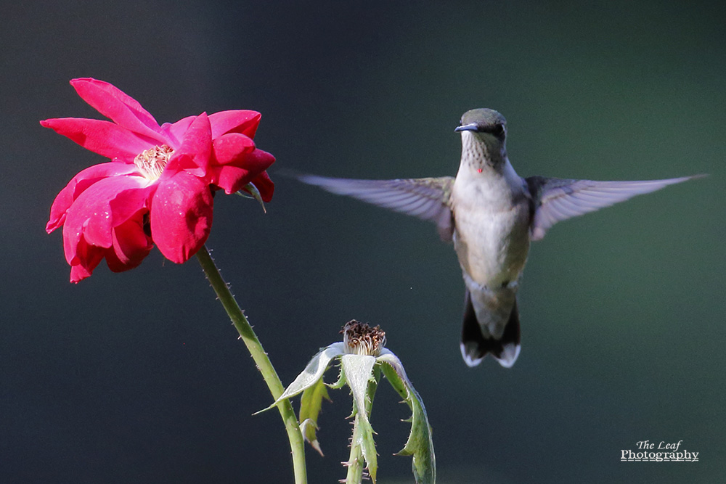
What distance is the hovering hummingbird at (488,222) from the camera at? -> 27.8 centimeters.
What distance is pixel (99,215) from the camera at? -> 17.5 centimeters.
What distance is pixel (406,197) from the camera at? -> 27.3 centimeters.
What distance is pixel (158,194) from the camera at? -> 17.8 centimeters.
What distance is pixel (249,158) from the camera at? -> 18.1 centimeters.
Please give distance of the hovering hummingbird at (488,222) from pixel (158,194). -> 12.0 centimeters.
